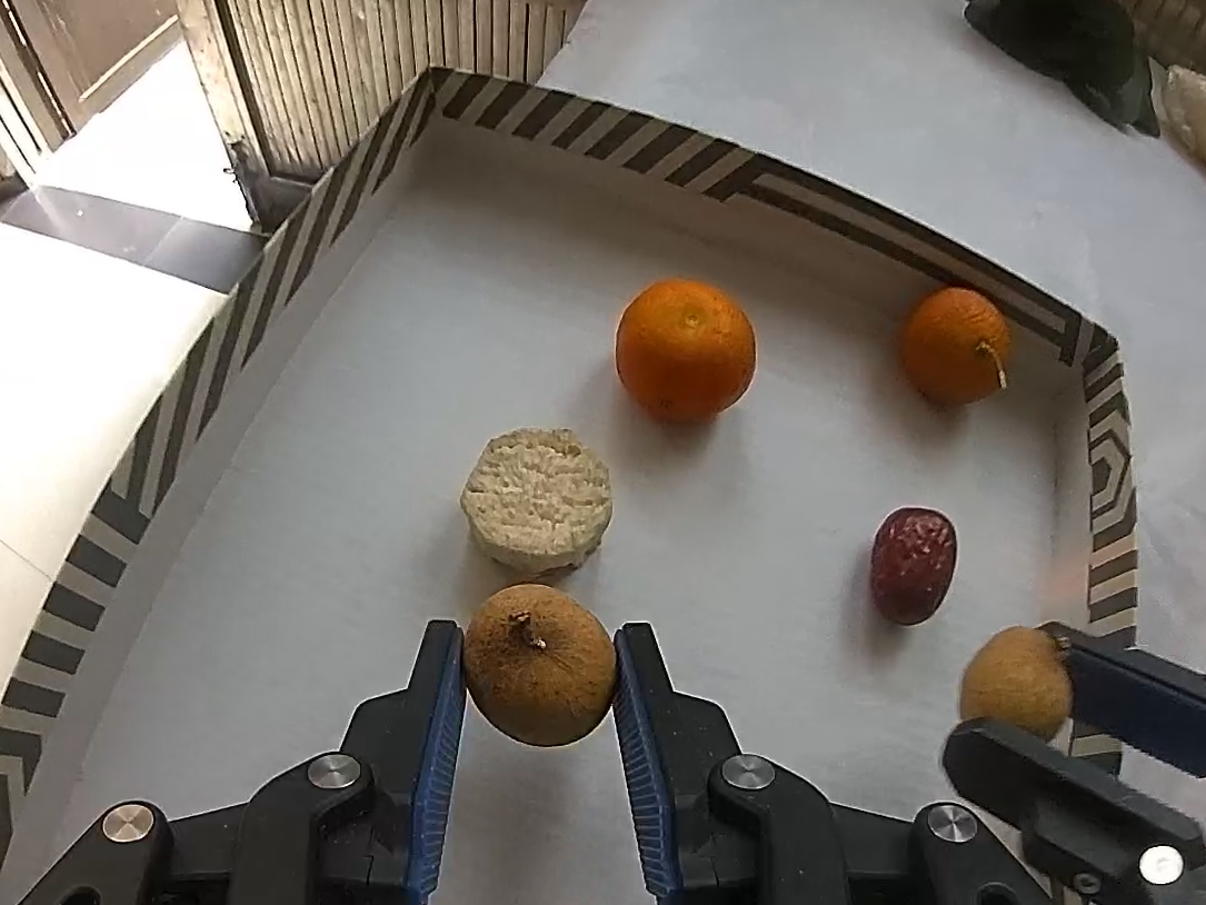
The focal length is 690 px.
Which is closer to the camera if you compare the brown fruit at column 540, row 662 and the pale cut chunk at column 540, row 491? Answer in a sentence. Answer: Weighing the brown fruit at column 540, row 662 against the pale cut chunk at column 540, row 491 for camera distance, the nearer is the brown fruit.
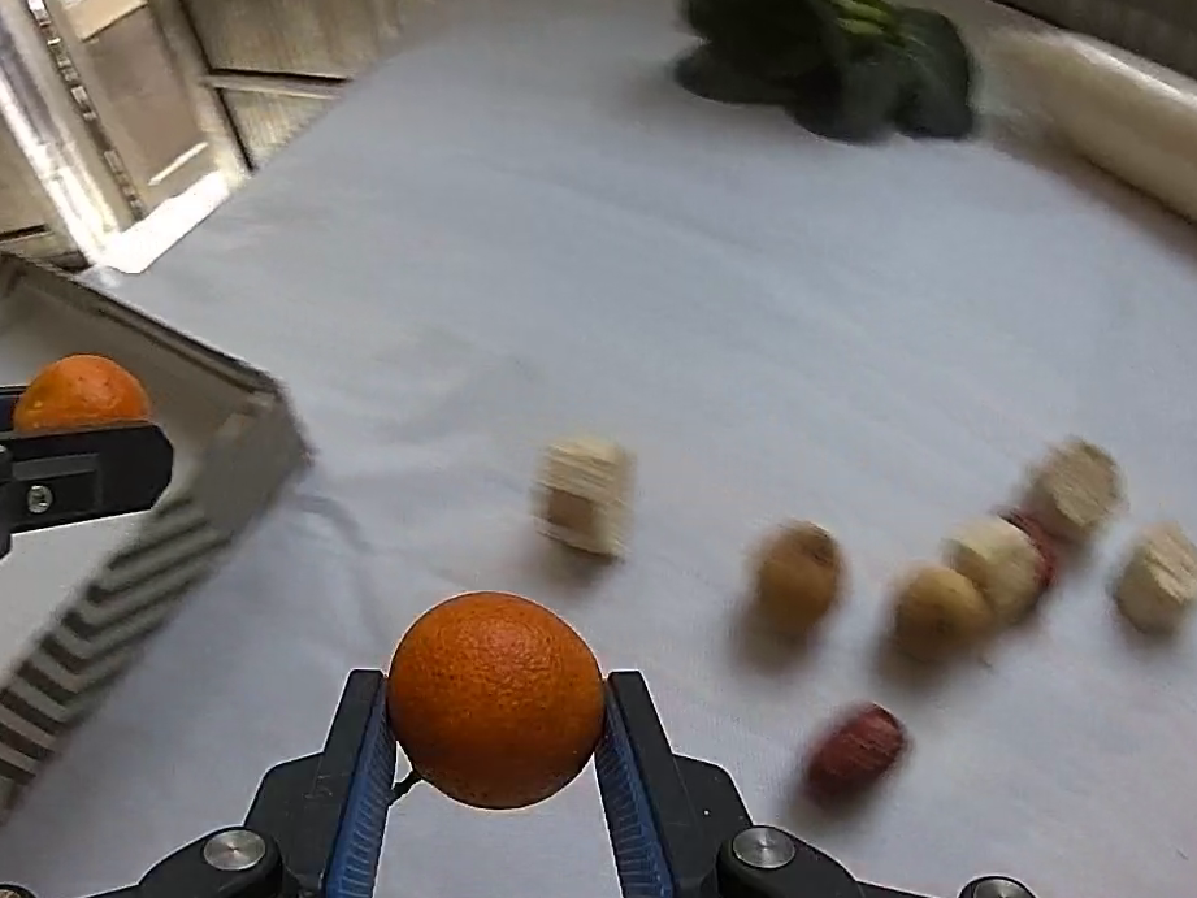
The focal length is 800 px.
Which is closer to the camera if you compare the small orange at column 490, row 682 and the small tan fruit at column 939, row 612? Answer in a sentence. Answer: Weighing the small orange at column 490, row 682 against the small tan fruit at column 939, row 612 for camera distance, the nearer is the small orange.
